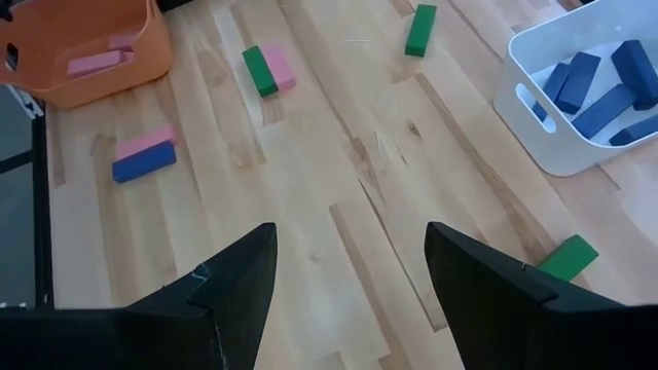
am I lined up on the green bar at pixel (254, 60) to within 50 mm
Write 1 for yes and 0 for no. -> 0
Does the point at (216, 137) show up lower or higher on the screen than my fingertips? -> higher
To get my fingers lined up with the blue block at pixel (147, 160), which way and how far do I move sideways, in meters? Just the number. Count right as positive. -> -0.230
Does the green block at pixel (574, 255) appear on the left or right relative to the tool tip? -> right
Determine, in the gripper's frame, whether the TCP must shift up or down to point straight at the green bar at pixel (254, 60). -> up
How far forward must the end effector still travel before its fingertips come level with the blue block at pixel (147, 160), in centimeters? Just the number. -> 29.3
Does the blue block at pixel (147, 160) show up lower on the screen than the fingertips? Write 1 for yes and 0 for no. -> 0
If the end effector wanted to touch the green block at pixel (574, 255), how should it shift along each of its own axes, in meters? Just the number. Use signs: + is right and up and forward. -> [0.213, -0.111, 0.162]
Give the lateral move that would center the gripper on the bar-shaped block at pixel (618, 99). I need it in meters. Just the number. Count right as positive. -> 0.295
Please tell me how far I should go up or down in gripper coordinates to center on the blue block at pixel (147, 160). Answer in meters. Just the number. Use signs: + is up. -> -0.062
